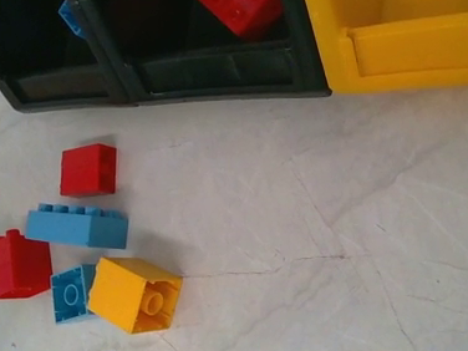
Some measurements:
How wide does the hand have to open to take the yellow brick seen at [133, 294]?
about 4.9 centimeters
i need the depth for the yellow brick seen at [133, 294]
about 26.6 centimeters
